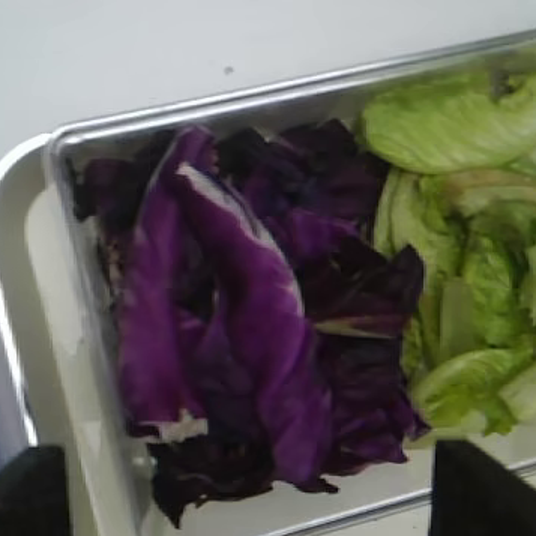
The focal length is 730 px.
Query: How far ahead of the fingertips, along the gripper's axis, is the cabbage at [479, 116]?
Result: It's 15.3 centimetres.
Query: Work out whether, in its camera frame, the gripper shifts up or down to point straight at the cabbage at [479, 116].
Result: Shift up, then it points at the cabbage at [479, 116].
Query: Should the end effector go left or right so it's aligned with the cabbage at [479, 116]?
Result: Right, as far as I can tell.
